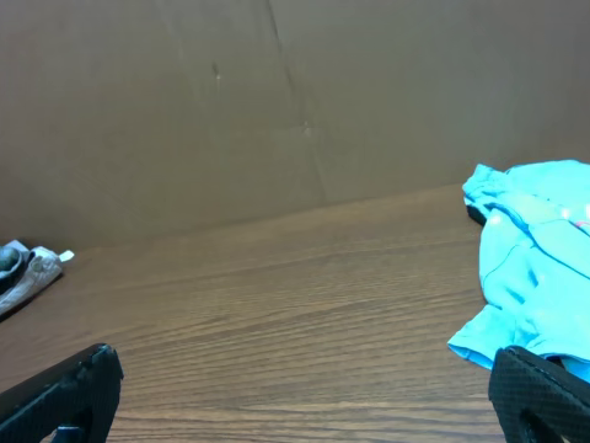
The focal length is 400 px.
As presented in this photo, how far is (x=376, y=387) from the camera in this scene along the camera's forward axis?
1.015ft

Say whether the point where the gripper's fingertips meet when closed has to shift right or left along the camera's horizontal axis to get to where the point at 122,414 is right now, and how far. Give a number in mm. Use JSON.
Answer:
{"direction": "left", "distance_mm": 157}

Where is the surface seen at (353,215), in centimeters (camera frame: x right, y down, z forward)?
(8.7, -0.8, 58.9)

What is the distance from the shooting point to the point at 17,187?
0.73m

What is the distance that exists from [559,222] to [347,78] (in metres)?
0.32

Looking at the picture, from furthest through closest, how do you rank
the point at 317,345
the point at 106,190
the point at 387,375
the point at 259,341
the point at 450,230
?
the point at 106,190, the point at 450,230, the point at 259,341, the point at 317,345, the point at 387,375

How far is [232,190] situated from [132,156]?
17.2cm

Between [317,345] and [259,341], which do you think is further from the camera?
[259,341]

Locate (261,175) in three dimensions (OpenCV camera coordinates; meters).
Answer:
(-0.053, -0.073, 0.637)

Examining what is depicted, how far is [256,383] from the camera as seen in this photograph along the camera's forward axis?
0.35 meters

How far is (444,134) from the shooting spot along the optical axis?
1.838ft

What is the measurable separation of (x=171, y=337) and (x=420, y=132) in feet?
1.39

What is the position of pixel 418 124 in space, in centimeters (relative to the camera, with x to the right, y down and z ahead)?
(17.5, -13.7, 55.9)

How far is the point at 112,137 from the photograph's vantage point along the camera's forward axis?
64.3 cm

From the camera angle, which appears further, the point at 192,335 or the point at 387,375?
the point at 192,335

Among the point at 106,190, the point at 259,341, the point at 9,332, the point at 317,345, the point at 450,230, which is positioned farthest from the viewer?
the point at 106,190

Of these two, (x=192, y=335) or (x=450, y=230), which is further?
(x=450, y=230)

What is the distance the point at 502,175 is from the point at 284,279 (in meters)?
0.31

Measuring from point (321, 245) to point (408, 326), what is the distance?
0.20 m

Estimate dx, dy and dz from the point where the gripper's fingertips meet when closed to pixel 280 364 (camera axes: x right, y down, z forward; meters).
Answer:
(-0.015, 0.095, 0.265)

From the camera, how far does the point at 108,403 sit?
92 millimetres

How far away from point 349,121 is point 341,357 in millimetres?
348

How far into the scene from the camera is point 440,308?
1.206 feet

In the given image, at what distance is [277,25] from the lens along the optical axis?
0.52m

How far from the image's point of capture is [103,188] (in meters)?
0.70

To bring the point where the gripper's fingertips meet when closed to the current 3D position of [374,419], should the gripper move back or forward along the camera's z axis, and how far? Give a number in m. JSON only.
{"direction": "forward", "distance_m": 0.191}

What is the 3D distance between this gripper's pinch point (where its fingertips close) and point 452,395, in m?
0.24
